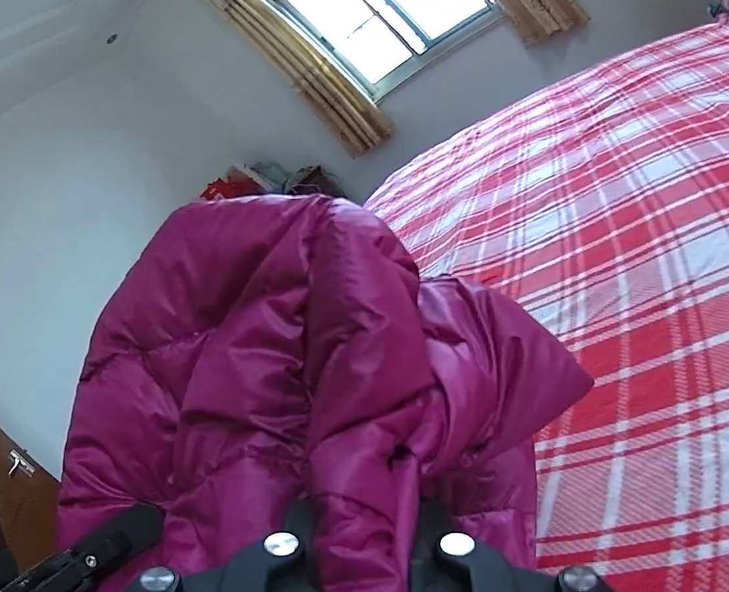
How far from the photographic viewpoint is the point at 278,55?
6.777 feet

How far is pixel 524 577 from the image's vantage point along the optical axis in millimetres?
63

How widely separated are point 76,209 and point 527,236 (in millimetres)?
2482

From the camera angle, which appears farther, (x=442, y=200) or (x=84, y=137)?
(x=84, y=137)

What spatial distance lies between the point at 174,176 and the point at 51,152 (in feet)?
2.93

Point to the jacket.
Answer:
[255, 343]

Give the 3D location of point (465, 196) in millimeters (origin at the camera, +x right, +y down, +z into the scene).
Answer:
(168, -171, 655)

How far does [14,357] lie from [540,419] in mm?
2346

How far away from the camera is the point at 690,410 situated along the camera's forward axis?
149mm

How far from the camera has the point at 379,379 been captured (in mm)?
101

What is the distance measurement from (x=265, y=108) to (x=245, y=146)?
0.37 metres

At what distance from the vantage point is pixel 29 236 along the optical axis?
1.73m

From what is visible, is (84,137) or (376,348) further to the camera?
(84,137)

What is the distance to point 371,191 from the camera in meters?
2.55

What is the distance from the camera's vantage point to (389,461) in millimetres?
94

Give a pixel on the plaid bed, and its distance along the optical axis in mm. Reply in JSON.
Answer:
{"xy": [704, 310], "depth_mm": 182}

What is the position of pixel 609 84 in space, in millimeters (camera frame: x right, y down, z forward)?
(521, -489, 680)

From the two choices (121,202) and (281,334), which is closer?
(281,334)

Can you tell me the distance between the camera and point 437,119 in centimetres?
207.8
